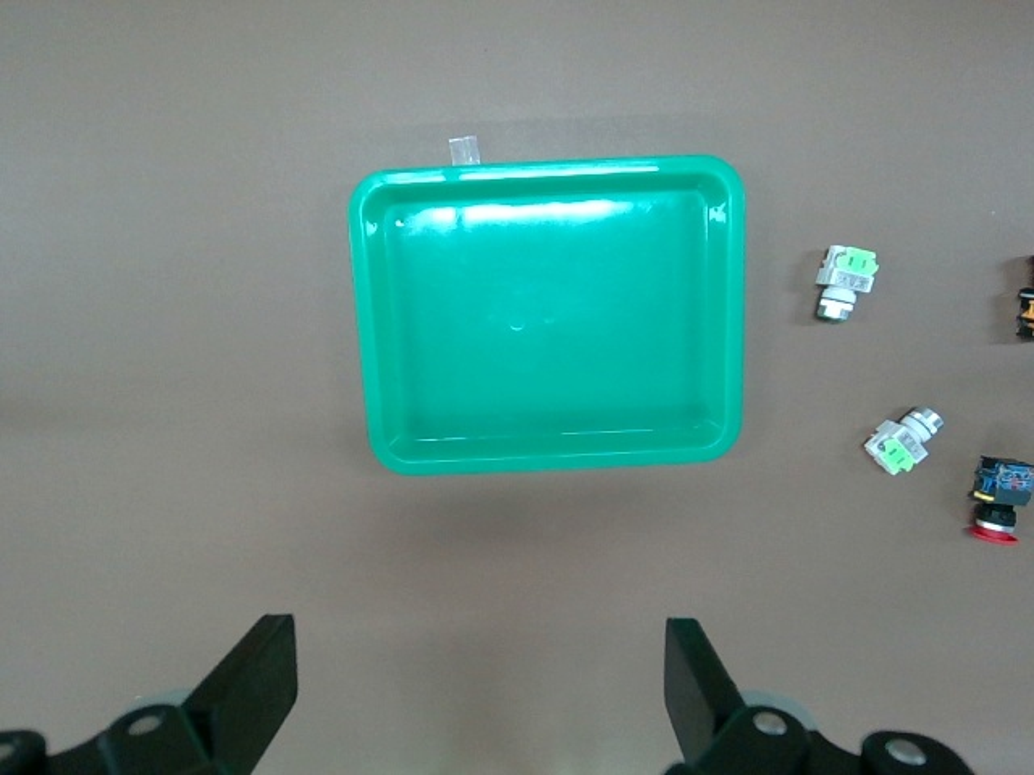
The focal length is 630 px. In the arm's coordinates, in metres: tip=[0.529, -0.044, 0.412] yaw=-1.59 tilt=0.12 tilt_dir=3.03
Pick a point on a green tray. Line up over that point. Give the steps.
Green tray: at (551, 305)
Going straight down, the gripper lands at: (515, 364)
Offset right in the picture ≈ 0.035 m
Offset up in the picture ≈ 0.054 m
Picture right, in the arm's axes = (cos(yaw), sin(yaw)) = (cos(-1.59), sin(-1.59)) = (-0.019, -1.000)
Picture up, in the arm's axes = (-sin(yaw), cos(yaw)) = (1.000, -0.019)
Move = offset right * picture right + offset up * picture up = 0.035 * (-0.019, -1.000) + 0.054 * (1.000, -0.019) = (0.053, -0.036) m
Target = tip + move = (0.529, -0.044) + (0.053, -0.036) = (0.582, -0.080) m
Length of the move = sqrt(0.053^2 + (-0.036)^2) = 0.064 m
Lined up before moving (within 0.02 m)? 0.064 >= 0.02, so no
